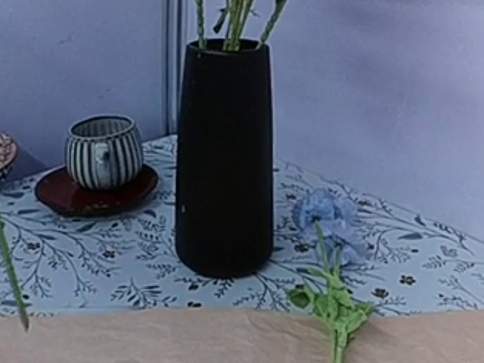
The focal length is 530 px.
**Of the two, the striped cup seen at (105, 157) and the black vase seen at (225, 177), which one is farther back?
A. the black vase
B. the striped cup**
B.

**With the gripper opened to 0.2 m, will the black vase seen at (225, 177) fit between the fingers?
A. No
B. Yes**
B.

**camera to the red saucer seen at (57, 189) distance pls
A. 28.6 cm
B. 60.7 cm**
B.

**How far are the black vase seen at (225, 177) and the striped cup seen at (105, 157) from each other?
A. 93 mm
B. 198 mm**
B.

